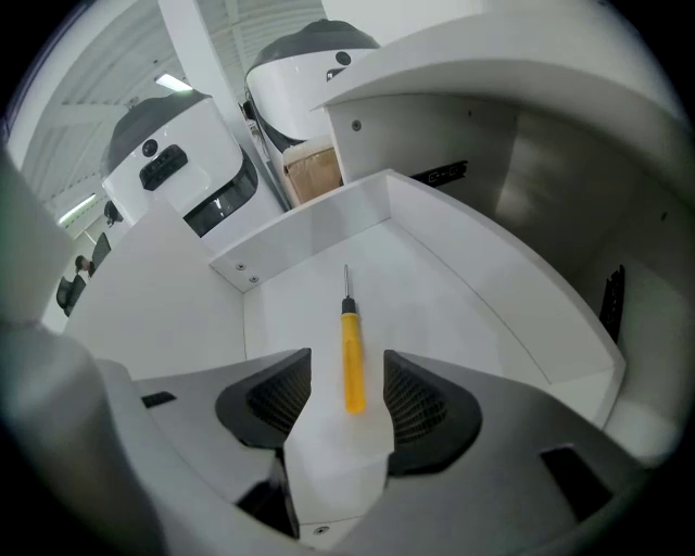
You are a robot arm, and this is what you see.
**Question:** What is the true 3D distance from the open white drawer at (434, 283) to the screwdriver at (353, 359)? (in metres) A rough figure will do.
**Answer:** about 0.13 m

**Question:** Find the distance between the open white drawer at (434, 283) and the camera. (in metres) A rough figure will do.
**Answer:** about 0.18 m

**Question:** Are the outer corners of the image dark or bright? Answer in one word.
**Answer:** Dark

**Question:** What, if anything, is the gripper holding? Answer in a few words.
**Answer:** Nothing, the jaws are open

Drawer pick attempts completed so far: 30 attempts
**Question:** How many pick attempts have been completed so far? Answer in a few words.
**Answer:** 30 attempts

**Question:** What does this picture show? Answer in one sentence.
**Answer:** A wide-angle view over a gripper's two jaws shows a yellow-handled screwdriver in an open white drawer, with white and grey machines behind it.

